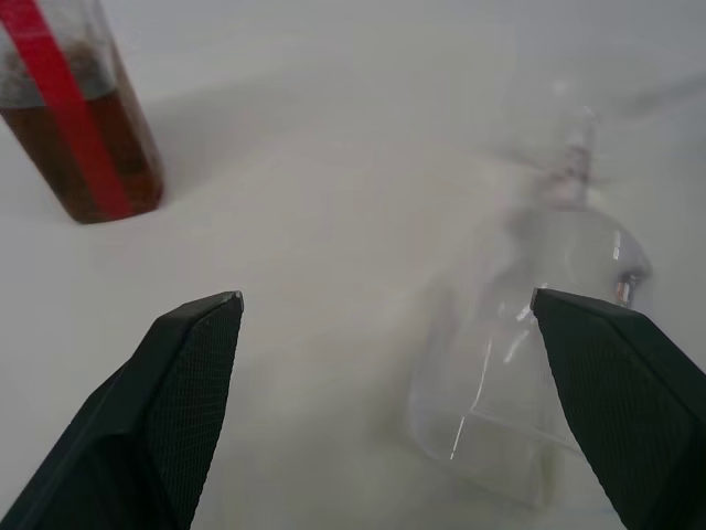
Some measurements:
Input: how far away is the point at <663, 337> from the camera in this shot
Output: It's 0.072 metres away.
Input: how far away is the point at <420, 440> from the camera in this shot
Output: It's 0.140 metres away.
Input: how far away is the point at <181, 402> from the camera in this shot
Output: It's 0.068 metres away.
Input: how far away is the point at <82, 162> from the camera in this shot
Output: It's 0.172 metres away.
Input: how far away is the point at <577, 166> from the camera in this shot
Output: It's 0.221 metres away.
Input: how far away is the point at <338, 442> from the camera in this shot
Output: It's 0.132 metres away.
